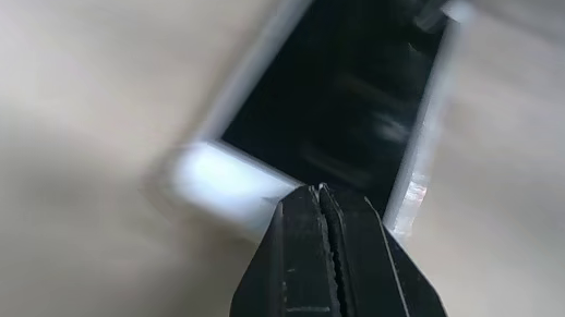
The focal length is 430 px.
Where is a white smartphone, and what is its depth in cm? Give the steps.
Pixel: (365, 77)
Edges: (247, 55), (425, 169)
Span in the image = sqrt((425 - 247)**2 + (169 - 55)**2) = 211 px
True span ~ 6.4 cm
Depth = focal length * true span / span in the image = 430 * 6.4 / 211 = 13.0 cm
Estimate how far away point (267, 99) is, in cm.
12.5
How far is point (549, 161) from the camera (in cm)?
14.6
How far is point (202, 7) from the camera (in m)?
0.140
